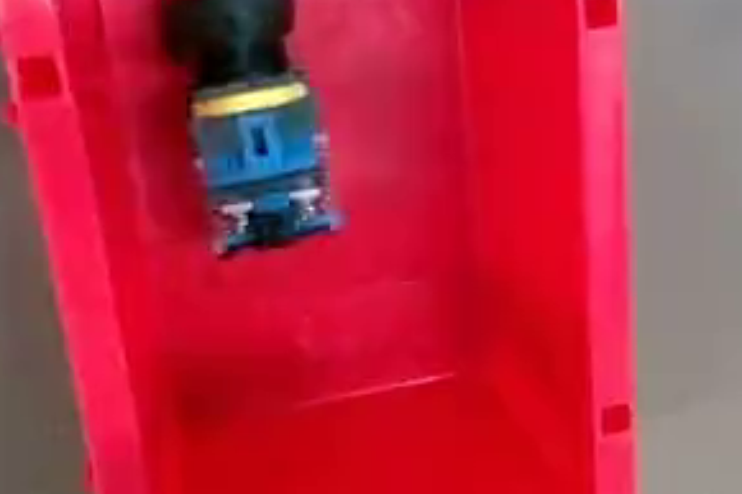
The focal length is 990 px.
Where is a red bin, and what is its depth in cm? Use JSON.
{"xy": [546, 193], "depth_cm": 21.5}
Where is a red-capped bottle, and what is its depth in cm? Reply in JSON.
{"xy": [241, 101], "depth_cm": 21.9}
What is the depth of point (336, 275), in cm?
26.5
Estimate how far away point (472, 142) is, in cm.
25.9
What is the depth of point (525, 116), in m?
0.220
